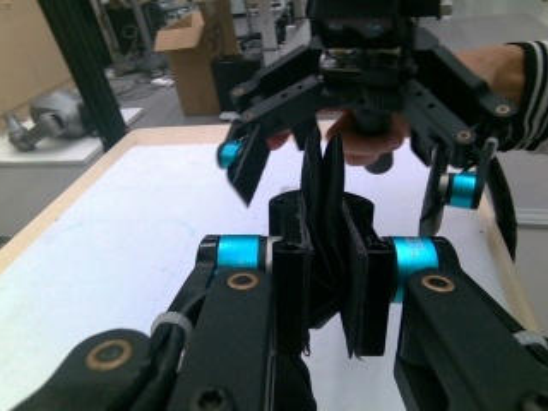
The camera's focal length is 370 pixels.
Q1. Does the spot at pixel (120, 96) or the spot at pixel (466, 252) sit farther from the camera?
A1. Between the spot at pixel (120, 96) and the spot at pixel (466, 252), the object deeper in the scene is the spot at pixel (120, 96).

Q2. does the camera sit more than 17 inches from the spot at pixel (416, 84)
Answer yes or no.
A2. no

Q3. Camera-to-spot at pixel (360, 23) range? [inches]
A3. Relative to the camera, the spot at pixel (360, 23) sits at a depth of 6.7 inches.

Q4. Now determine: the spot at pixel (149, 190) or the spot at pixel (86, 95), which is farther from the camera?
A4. Of the spot at pixel (149, 190) and the spot at pixel (86, 95), the more remote from the camera is the spot at pixel (86, 95).

